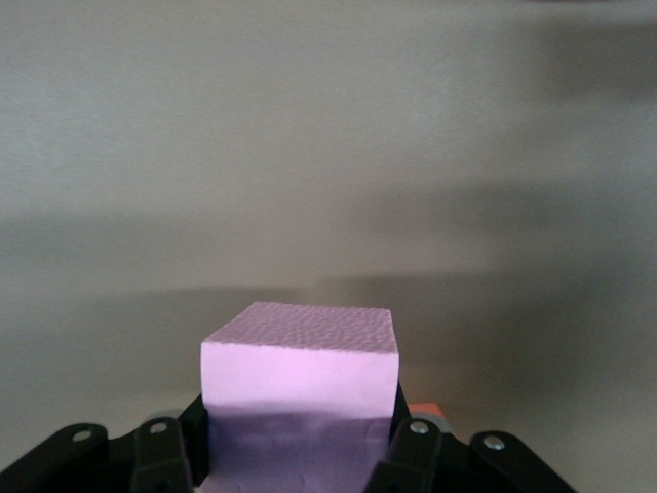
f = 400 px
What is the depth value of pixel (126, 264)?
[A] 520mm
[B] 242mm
[B]
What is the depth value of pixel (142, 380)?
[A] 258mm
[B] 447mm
[A]
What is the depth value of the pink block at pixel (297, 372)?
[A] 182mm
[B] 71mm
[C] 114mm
[C]
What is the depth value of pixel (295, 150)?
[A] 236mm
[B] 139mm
[A]
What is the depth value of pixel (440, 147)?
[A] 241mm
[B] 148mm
[A]
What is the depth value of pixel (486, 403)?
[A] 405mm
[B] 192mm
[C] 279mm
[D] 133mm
[C]
